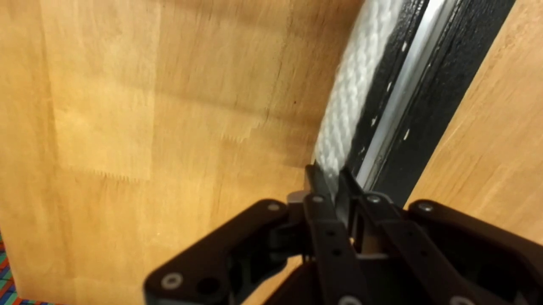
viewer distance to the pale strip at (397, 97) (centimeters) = 16.9
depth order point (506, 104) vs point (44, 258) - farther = point (44, 258)
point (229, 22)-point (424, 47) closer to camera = point (424, 47)
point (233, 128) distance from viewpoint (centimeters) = 25.0
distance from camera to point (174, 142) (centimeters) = 25.7
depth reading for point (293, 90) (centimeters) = 23.2
